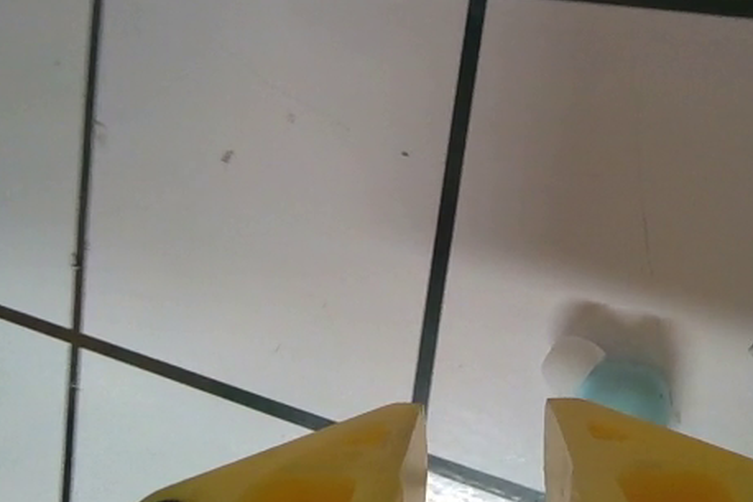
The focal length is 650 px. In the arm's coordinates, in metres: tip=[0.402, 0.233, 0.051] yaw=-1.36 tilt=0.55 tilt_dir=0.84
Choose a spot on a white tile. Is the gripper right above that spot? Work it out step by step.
White tile: pixel (17, 38)
Where the gripper would land: (547, 363)
Error right in the image ≈ -0.140 m
Error up in the image ≈ 0.075 m
Image right, in the arm's axes = (cos(yaw), sin(yaw)) = (cos(-1.36), sin(-1.36)) = (0.209, -0.978)
Image up, in the arm's axes = (-sin(yaw), cos(yaw)) = (0.978, 0.209)
Move = error right * image right + error up * image up = -0.140 * (0.209, -0.978) + 0.075 * (0.978, 0.209) = (0.044, 0.153) m
Target = tip + move = (0.402, 0.233) + (0.044, 0.153) = (0.446, 0.386) m
Length of the move = sqrt(0.044^2 + 0.153^2) = 0.159 m
Lined up (within 0.02 m)? 0.159 >= 0.02, so no
